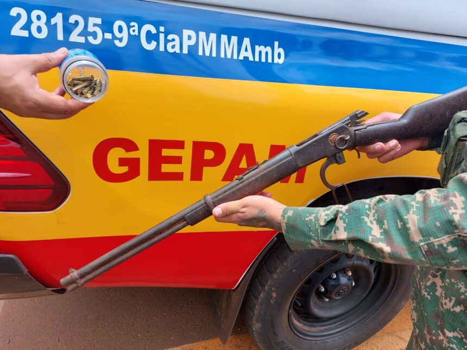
[request] How far does pixel (290, 120) lie from the point of view of this shot? Report lengths in m. Just the number.
[reply] 1.69
[request] Give the depth of the wheel well at pixel (358, 191) relative to the camera. Report lengths in m. Just the number.
[reply] 1.90
[request] Is pixel (392, 74) in front of the black wheel rim, as seen from the camera? Yes or no?
[reply] Yes
